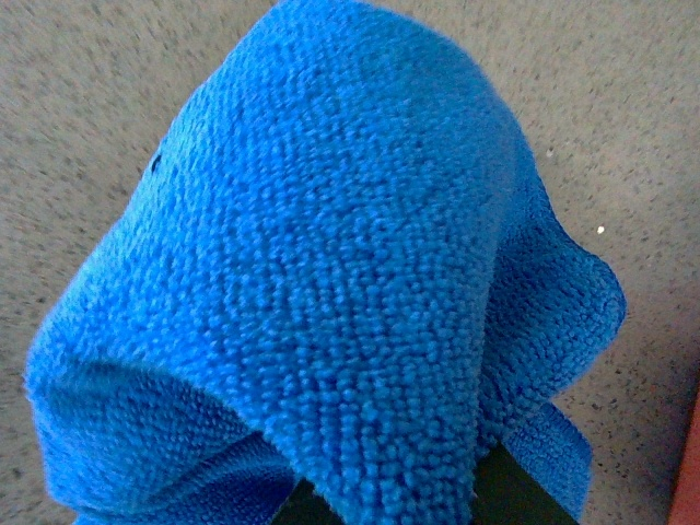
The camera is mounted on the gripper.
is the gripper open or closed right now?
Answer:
it looks partly closed, with the blue fabric bunched up between its dark fingertips.
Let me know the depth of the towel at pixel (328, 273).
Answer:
I'd say 62 mm.
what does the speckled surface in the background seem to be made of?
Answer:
speckled stone or something like terrazzo
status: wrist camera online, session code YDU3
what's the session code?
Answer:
the session code is YDU3.
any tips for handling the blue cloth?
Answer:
it's soft and floppy, so pinch a raised fold firmly and lift it slowly.
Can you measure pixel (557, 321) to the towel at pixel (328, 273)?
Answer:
I get 46 mm.
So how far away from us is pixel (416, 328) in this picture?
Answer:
Roughly 61 mm from the viewpoint.
